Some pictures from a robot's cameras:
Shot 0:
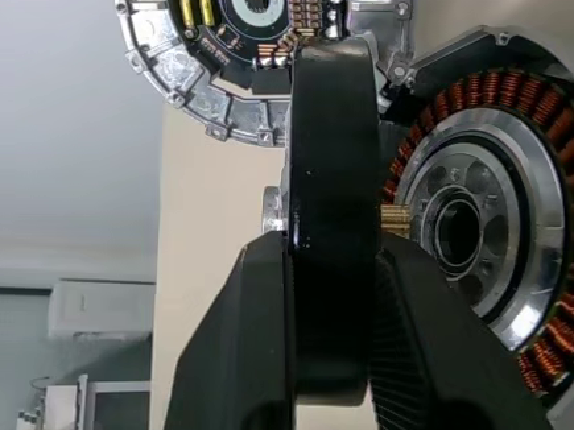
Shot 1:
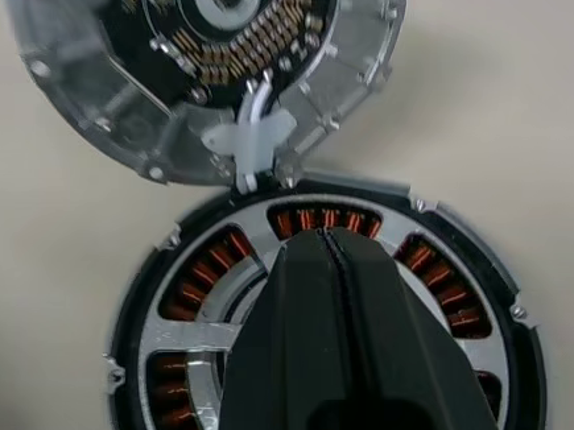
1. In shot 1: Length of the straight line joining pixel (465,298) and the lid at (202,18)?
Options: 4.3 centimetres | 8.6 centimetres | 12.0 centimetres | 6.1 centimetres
8.6 centimetres
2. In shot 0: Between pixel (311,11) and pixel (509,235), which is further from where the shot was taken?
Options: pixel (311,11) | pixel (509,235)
pixel (311,11)
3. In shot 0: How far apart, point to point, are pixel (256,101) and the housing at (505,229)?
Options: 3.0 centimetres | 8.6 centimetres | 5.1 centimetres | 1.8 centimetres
8.6 centimetres
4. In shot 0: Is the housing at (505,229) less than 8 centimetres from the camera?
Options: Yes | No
No
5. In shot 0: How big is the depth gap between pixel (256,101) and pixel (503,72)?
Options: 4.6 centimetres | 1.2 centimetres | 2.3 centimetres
4.6 centimetres
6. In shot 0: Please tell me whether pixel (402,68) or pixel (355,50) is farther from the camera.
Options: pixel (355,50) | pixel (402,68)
pixel (402,68)
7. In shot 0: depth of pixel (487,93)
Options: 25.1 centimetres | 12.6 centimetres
12.6 centimetres
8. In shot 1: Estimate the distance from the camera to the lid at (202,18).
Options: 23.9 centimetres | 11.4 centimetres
11.4 centimetres
